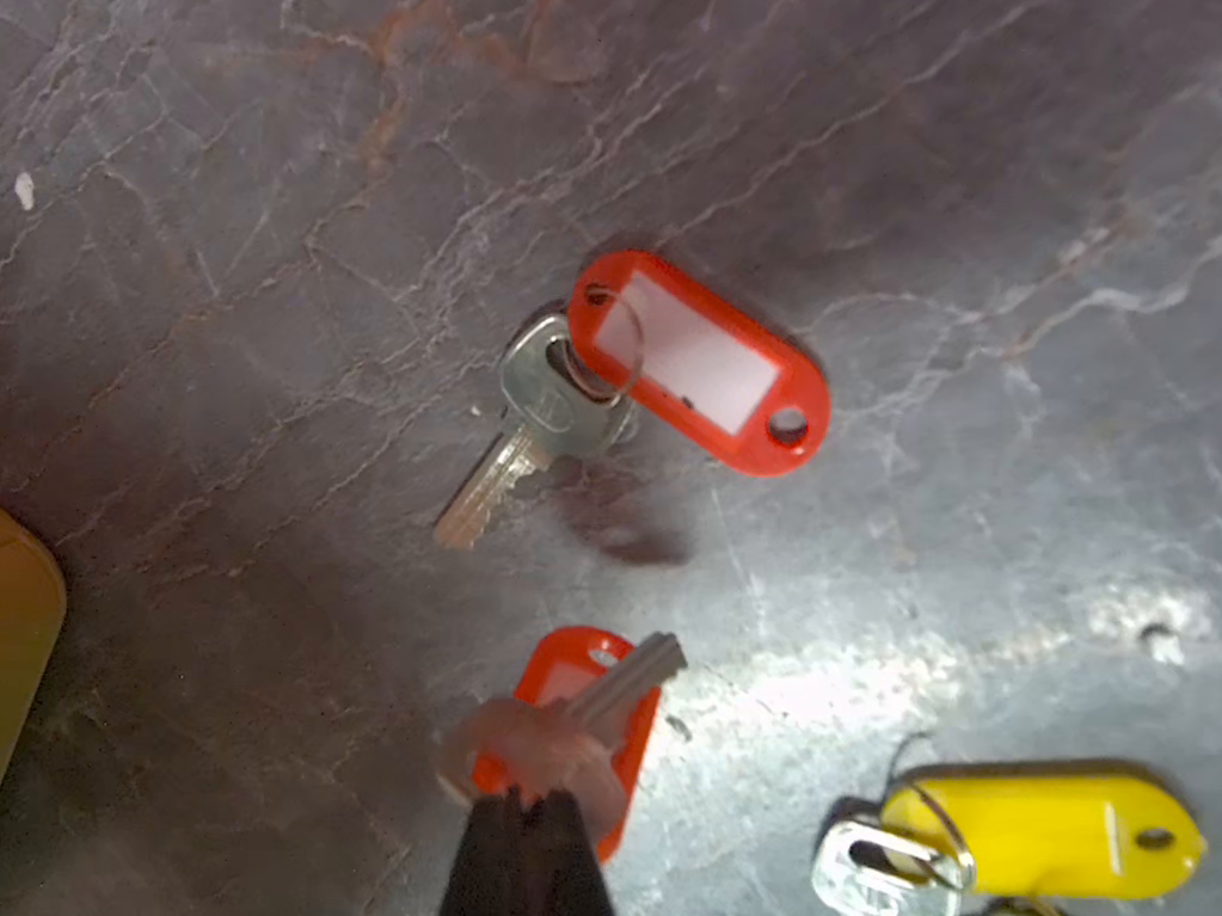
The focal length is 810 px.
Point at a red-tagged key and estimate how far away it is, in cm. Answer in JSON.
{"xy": [730, 383], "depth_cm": 13.9}
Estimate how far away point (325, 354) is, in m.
0.165
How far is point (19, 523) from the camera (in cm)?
20.2
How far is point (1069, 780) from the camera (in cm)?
13.8
